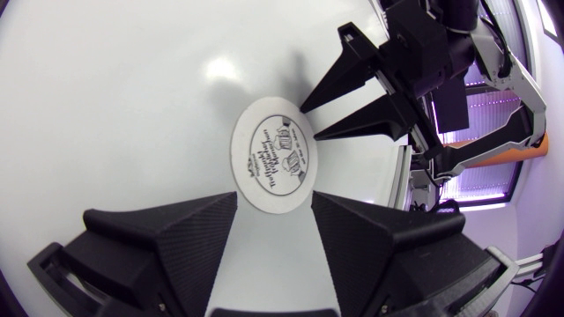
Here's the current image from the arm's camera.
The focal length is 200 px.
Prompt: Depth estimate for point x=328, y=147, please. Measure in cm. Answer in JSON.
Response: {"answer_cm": 22.7}

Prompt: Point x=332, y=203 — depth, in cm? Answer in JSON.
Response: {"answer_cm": 9.4}

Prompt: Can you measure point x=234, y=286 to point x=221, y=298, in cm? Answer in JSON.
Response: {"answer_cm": 1.6}

